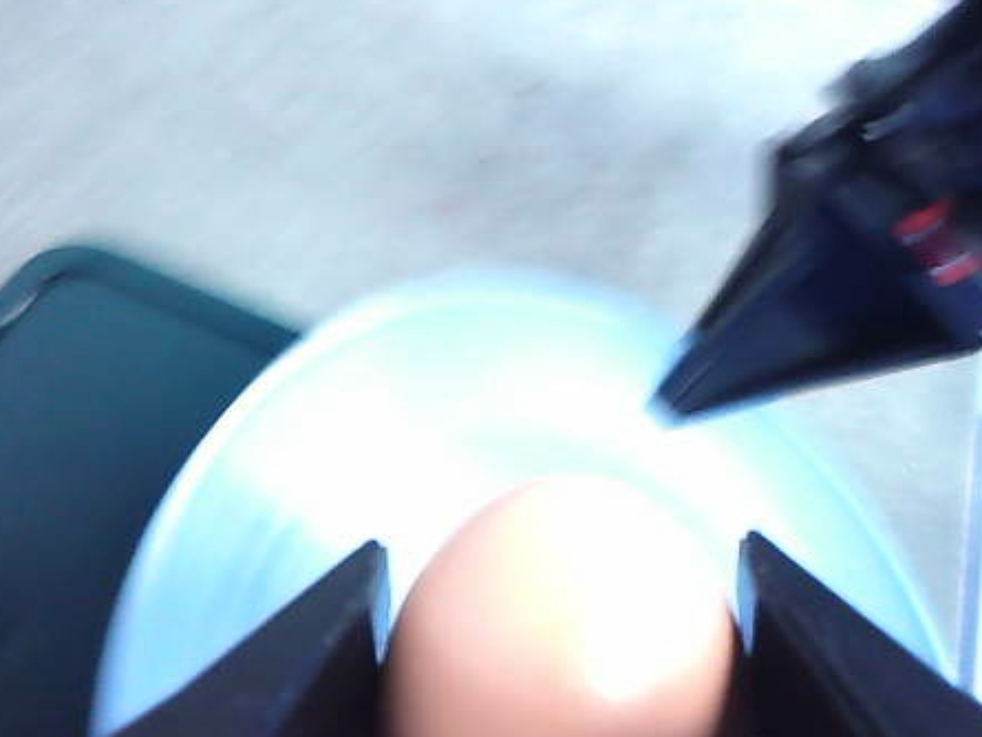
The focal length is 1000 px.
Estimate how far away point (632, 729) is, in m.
0.09
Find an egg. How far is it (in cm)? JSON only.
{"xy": [566, 709], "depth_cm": 9.2}
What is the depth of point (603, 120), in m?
0.51
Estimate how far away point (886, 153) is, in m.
0.24
